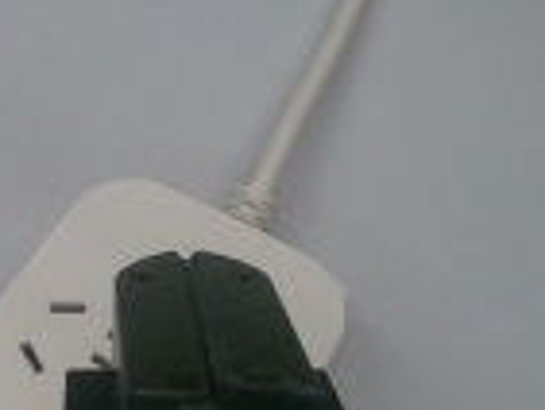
Operator: Is the point at 349,330 out past 480 mm from the camera?
Options: No | Yes
Robot: No
Operator: What depth would a depth sensor at the camera report for the point at 353,25?
Options: 787 mm | 274 mm | 464 mm | 1335 mm
Robot: 274 mm
Operator: Is the point at 148,311 at a shallower depth than the point at 75,25?
Options: Yes | No
Robot: Yes
Operator: Under 100 mm from the camera, the point at 342,110?
Options: Yes | No
Robot: No
Operator: 100 mm: is the point at 102,334 farther than that from the camera?
Options: No | Yes
Robot: Yes
Operator: depth of the point at 465,17
Options: 291 mm | 587 mm
Robot: 291 mm
Operator: what's the real distance the point at 465,17 to the point at 102,334
Options: 364 mm | 176 mm | 754 mm
Robot: 176 mm
